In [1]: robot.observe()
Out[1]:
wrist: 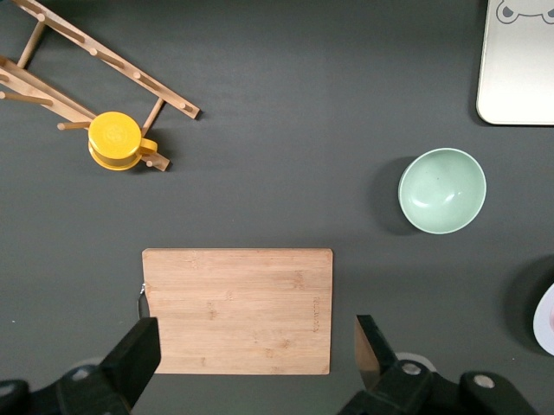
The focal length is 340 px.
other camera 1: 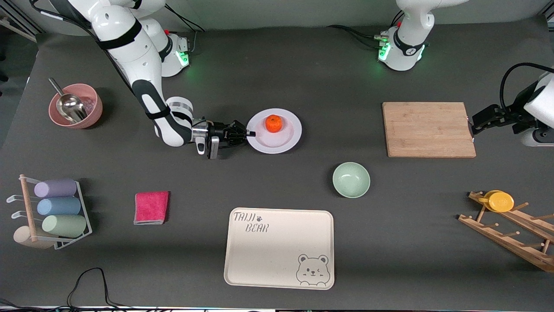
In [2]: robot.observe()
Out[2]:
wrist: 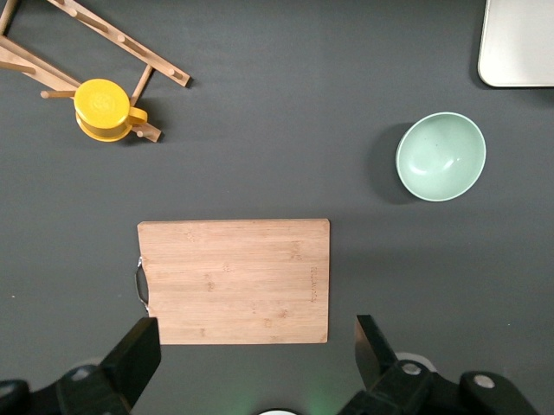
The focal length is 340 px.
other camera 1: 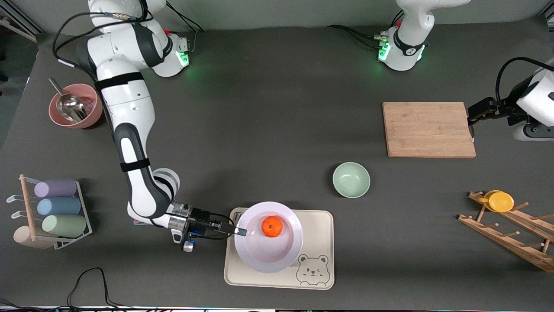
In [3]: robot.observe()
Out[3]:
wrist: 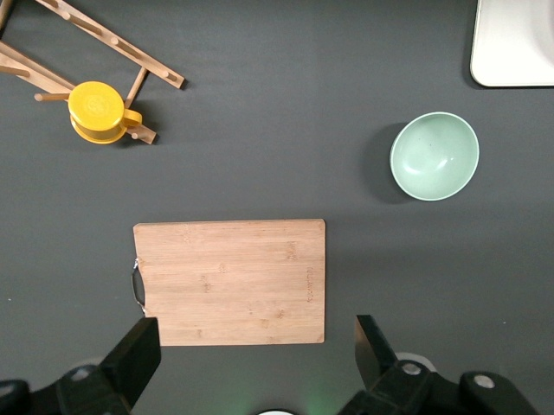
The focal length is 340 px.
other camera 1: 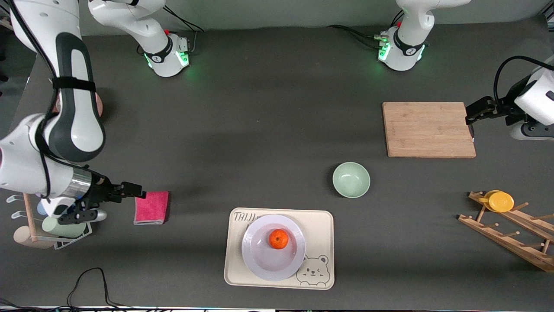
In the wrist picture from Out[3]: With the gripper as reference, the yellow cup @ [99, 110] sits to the left.
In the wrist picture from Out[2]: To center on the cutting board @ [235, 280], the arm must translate left.
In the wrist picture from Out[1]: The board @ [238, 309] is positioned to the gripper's left.
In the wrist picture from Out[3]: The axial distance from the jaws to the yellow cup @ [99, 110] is 29.4 centimetres.
